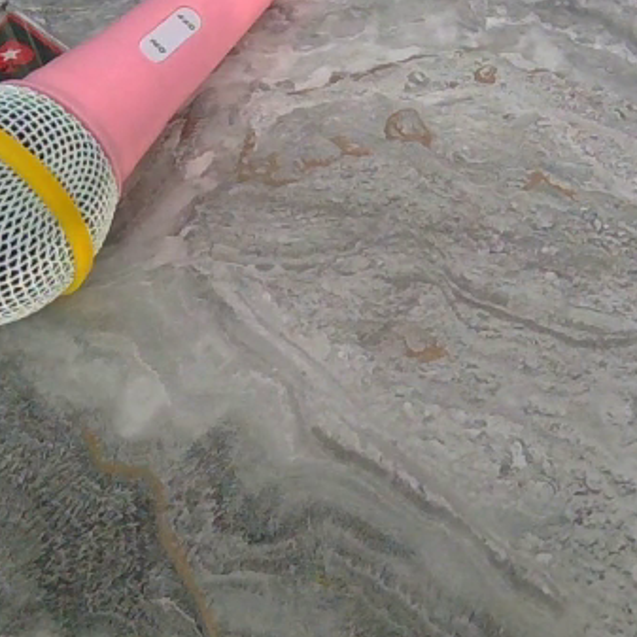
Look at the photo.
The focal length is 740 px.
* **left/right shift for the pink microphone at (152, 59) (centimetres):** left 4
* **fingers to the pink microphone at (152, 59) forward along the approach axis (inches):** 5
